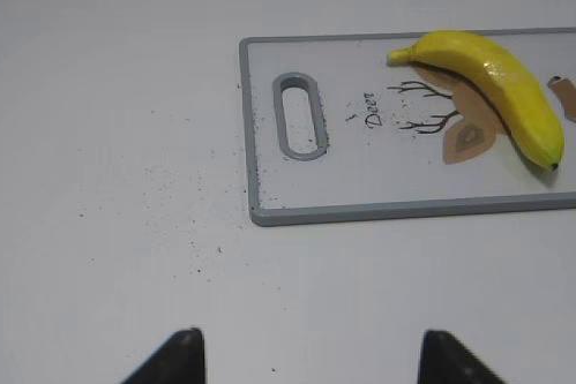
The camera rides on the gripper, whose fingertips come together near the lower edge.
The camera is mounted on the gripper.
Could you tell me how far to the left or right the banana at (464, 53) is from the fingers?
right 13.6 centimeters

Along the viewing direction, how far away is the banana?
49.2 centimeters

